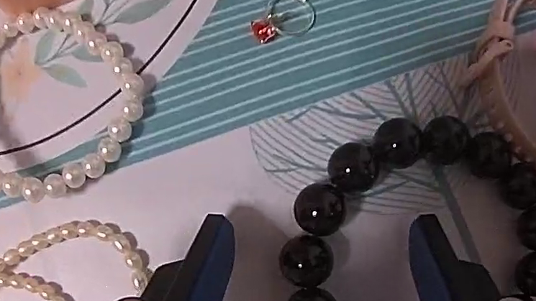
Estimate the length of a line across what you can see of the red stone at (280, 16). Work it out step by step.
Real span: about 2.3 cm
Endpoints: (250, 25), (315, 8)
Span in pixels = sqrt((315 - 250)^2 + (25 - 8)^2) = 67 px
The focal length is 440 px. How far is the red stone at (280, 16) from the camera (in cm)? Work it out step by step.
Distance = focal length * real span / span in pixels = 440 * 2.3 / 67 = 15.1 cm
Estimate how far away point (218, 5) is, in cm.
14.8
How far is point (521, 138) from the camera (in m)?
0.128
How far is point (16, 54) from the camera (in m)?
0.137
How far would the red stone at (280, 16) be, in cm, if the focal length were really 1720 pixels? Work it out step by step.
Distance = focal length * real span / span in pixels = 1720 * 2.3 / 67 = 59.0 cm
